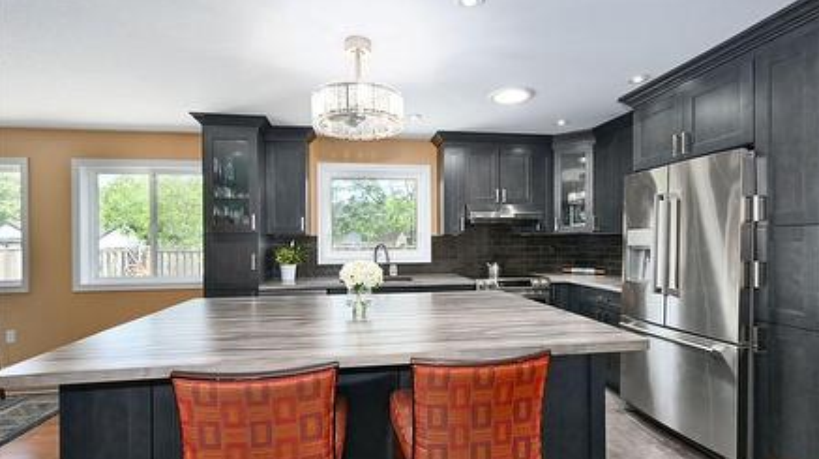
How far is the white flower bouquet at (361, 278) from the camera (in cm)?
249.6
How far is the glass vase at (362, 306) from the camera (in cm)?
256.2
